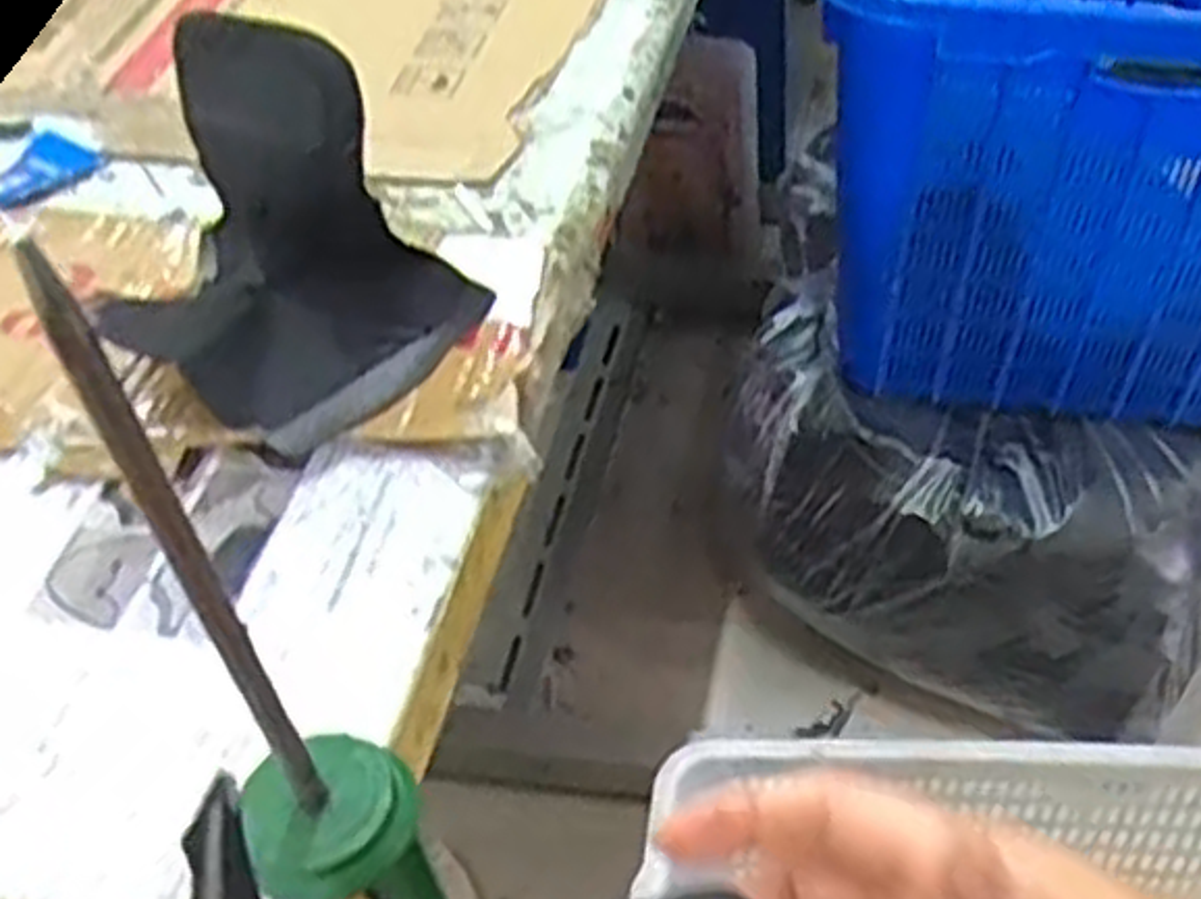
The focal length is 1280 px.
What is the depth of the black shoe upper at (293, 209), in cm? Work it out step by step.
Edges: (179, 20), (408, 393)
Physical size: about 18.4 cm
Size in the image = sqrt((408 - 179)^2 + (393 - 20)^2) = 438 px
Distance = focal length * physical size / size in the image = 1280 * 18.4 / 438 = 53.8 cm
